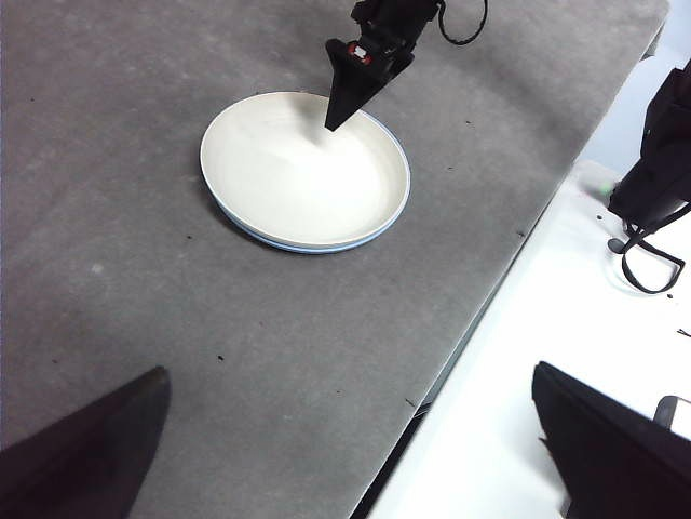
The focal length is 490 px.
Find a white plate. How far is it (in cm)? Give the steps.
Position in the image: (308, 188)
Endpoints: (204, 137), (401, 208)
Span in pixels = √((401 - 204)² + (208 - 137)²) = 209 px
True span ≈ 20.7 cm
Distance = focal length · true span / span in pixels = 490 · 20.7 / 209 = 48.5 cm
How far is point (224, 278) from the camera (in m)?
0.437
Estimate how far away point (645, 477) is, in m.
0.080
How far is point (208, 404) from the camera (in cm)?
38.1
